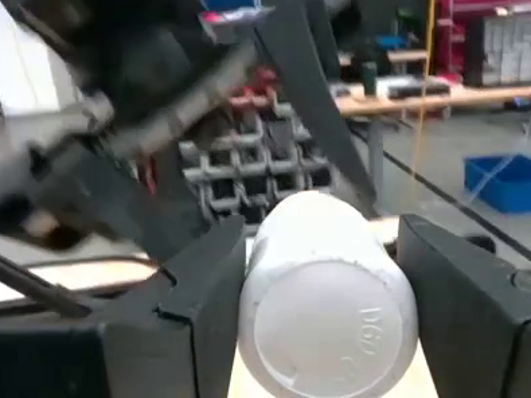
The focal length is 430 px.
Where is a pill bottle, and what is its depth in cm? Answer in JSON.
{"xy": [319, 284], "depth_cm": 8.4}
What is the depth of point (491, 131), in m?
4.296
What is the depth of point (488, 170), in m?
2.865
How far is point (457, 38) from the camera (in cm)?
465.9
